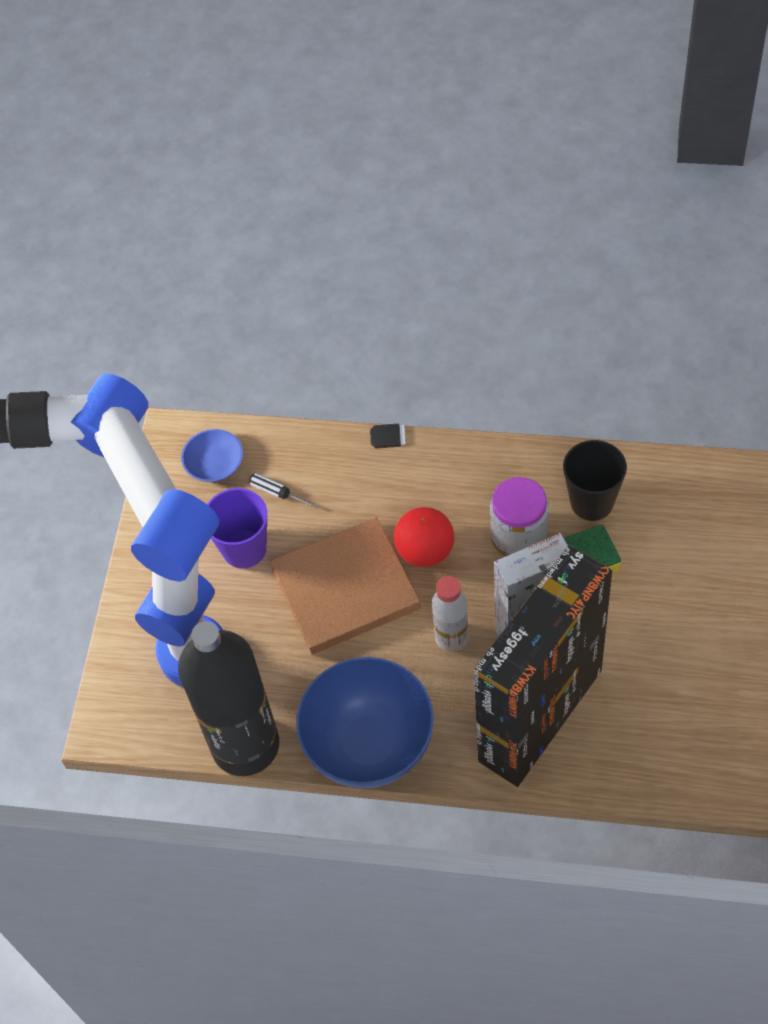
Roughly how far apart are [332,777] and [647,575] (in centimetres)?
50.7

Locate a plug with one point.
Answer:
(387, 436)

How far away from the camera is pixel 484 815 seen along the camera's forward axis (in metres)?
2.868

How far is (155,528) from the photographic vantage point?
1.788m

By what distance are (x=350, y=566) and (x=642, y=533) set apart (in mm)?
392

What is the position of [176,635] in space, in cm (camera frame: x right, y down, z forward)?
(-25.1, 14.9, 197.6)

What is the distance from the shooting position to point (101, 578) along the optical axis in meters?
3.166

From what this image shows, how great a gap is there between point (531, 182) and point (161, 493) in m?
1.990

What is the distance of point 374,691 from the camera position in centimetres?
206.7

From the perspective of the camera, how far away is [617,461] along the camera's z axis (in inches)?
84.72

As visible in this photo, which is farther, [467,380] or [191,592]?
[467,380]

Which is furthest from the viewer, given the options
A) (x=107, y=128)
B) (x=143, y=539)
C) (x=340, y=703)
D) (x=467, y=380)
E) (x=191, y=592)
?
(x=107, y=128)

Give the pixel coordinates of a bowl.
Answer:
(365,722)

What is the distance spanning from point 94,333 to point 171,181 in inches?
17.37

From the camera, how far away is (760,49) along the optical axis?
3293mm

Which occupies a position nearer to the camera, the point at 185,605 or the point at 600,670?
the point at 185,605

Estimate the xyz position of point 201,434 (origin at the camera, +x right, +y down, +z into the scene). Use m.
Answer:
(-0.255, -0.108, 2.285)

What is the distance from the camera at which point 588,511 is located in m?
2.166

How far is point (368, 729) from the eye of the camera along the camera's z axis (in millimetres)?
2057
